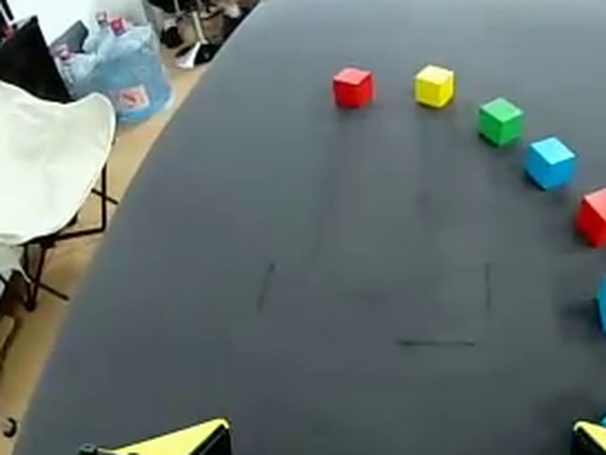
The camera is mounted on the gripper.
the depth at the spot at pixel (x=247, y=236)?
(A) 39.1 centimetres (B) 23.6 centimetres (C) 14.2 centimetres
(A)
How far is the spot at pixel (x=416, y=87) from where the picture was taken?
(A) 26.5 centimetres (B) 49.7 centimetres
(B)
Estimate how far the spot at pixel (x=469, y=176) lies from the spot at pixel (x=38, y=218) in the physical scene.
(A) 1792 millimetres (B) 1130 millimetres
(B)
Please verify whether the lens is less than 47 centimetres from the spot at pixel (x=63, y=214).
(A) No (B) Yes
(A)
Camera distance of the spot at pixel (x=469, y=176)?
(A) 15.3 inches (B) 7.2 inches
(A)
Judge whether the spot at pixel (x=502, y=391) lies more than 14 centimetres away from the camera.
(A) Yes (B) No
(A)
